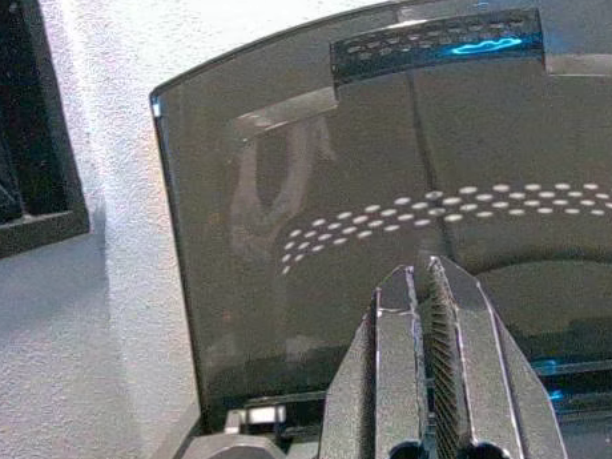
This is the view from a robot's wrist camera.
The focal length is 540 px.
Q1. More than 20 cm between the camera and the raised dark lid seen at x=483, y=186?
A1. yes

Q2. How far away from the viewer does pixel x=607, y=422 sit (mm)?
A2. ~386 mm

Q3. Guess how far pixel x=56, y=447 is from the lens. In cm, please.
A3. ~52.6 cm

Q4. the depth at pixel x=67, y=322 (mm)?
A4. ~556 mm

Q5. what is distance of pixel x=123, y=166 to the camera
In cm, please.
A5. ~60.6 cm

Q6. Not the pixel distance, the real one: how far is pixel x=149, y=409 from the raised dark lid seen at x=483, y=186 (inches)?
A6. ~18.4 in

